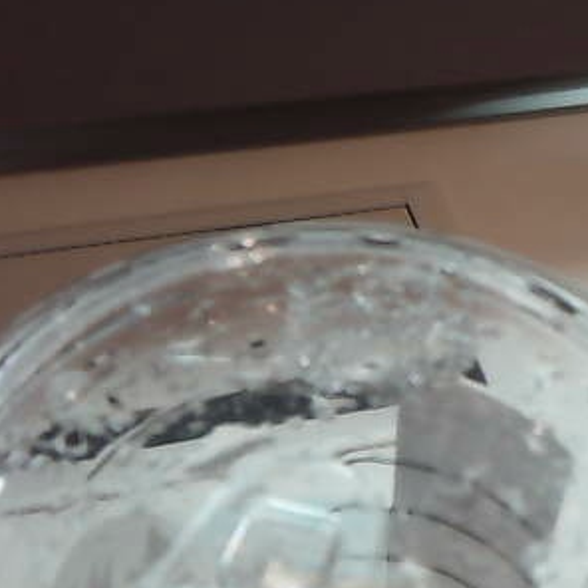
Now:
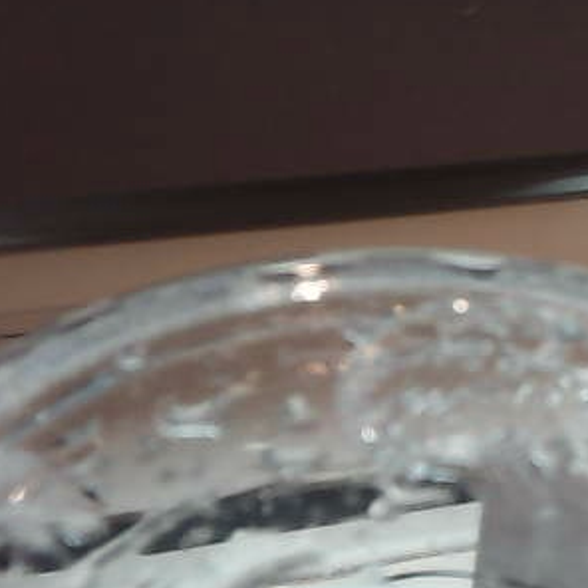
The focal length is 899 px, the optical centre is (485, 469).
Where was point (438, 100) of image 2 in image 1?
[365, 34]
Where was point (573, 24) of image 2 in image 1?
out of view
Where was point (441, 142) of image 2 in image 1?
[370, 72]
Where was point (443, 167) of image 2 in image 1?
[374, 95]
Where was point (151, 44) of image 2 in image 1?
out of view
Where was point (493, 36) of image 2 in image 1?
out of view
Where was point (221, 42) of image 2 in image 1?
out of view
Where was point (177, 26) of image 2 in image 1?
out of view
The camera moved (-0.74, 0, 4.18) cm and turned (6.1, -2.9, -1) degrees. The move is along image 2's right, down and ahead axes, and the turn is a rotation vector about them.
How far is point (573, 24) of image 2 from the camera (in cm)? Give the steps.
Match in image 1: out of view, so can't triangulate
Depth by eye ≈ 26.9 cm
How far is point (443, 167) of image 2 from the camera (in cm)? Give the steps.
Match in image 1: (374, 95)
Lens distortion: small
Without the rotation = (374, 95) rotated by (-6.1, 2.9, 1) degrees = (429, 203)
Parallax in y = 203 − 167 = 36 px
Pixels from centre = 203 − 469 = -266 px
Depth = (focal length × move down − pixels from centre × move ahead) / parallax = (899 × 0 − (-266) × 4.18) / 36 = (0 − (-1111.88)) / 36 = 1111.88 / 36 = 30.9 cm
